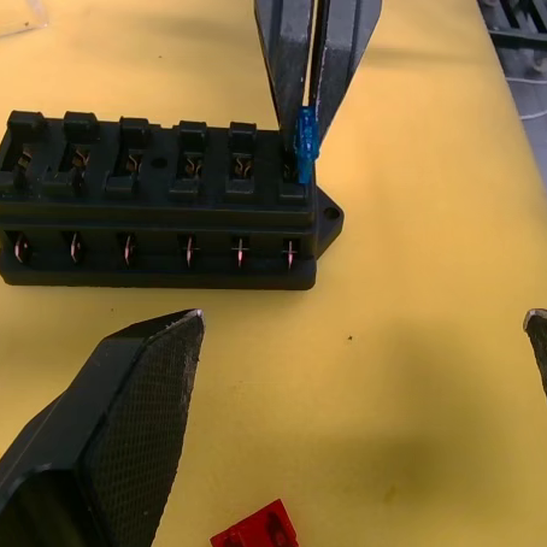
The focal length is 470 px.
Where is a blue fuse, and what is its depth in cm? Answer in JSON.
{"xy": [306, 135], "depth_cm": 12.9}
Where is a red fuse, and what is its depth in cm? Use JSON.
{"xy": [258, 542], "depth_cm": 11.1}
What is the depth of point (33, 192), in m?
0.127
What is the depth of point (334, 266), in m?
0.159
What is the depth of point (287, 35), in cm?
12.4
